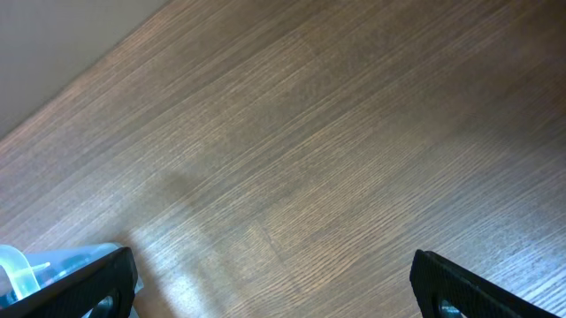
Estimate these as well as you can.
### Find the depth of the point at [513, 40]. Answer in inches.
12.4 in

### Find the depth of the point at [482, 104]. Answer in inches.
12.3 in

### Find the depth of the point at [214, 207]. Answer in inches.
13.1 in

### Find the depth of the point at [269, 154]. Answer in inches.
13.1 in

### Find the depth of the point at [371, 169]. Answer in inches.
12.5 in

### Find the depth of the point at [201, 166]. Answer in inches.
13.4 in

